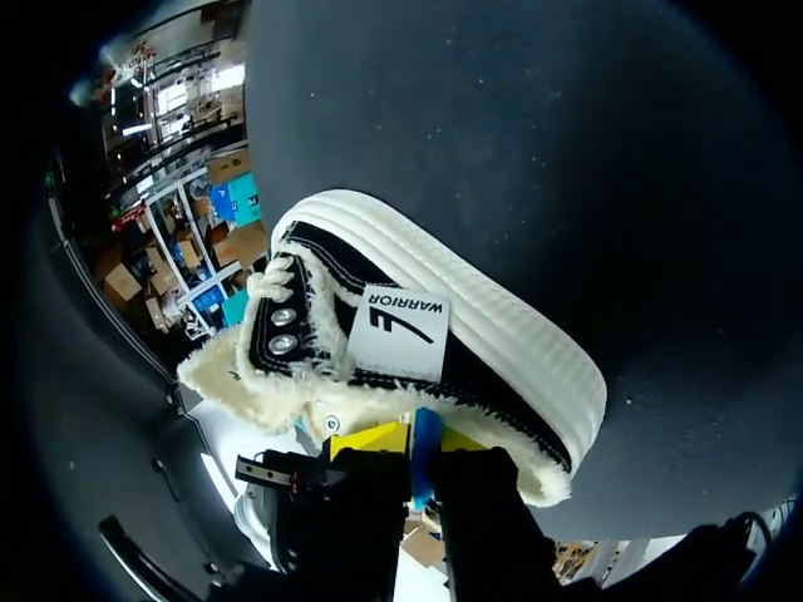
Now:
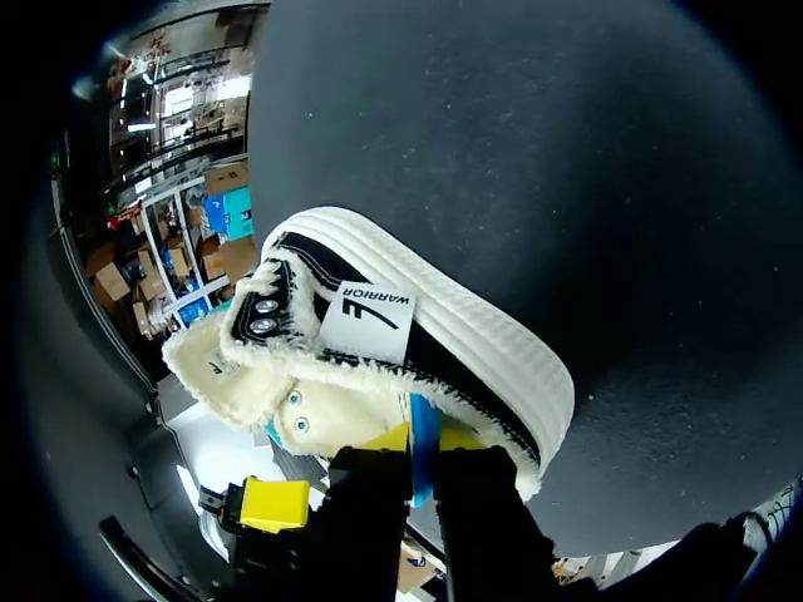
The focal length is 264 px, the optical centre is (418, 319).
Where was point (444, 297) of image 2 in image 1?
[478, 299]
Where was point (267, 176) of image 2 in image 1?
[272, 161]
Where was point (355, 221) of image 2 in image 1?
[372, 208]
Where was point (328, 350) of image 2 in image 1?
[358, 371]
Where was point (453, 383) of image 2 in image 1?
[495, 404]
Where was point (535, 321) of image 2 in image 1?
[575, 325]
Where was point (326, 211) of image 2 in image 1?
[339, 196]
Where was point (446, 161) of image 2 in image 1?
[476, 143]
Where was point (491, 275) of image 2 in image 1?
[529, 273]
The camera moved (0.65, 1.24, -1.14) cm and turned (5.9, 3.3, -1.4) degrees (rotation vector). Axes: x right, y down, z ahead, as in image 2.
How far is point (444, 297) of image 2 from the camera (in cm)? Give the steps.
Same point in image 1: (478, 299)
Lens distortion: small
Without the rotation = (478, 299) rotated by (-5.9, -3.3, 1.4) degrees = (462, 328)
Parallax in y = 328 - 297 = 31 px
Pixels from centre = 328 - 319 = 9 px
Depth = (focal length · move down - pixels from centre · move ahead) / parallax = (264 · 1.24 - 9 · (-1.14)) / 31 = (327.36 - (-10.26)) / 31 = 337.62 / 31 = 10.9 cm
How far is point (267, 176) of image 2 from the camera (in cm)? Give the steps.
Same point in image 1: (272, 161)
Lens distortion: too large to triangulate
Depth ≈ 26.5 cm
